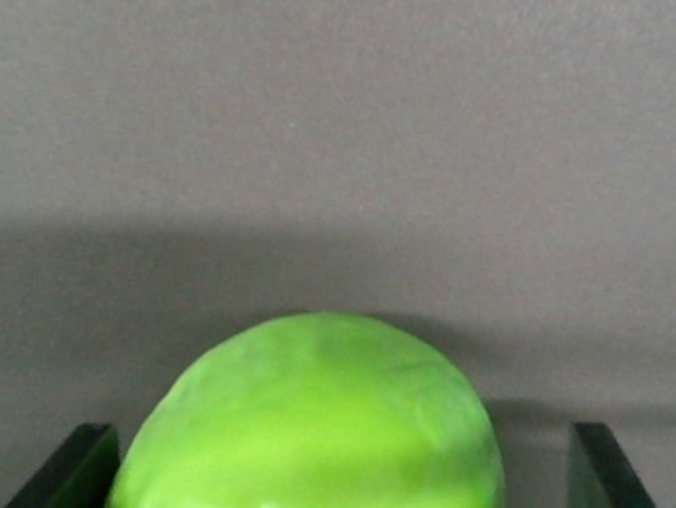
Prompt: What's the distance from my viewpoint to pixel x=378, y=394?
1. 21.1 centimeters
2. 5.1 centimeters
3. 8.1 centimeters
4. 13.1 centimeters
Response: 4

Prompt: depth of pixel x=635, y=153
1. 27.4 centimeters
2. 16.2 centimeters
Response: 2

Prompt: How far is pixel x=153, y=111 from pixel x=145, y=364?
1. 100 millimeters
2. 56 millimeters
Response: 2

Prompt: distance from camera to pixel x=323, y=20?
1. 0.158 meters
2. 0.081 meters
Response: 1

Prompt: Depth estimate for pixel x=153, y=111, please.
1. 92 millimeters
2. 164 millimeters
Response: 2

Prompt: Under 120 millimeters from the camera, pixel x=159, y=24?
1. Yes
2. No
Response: 2

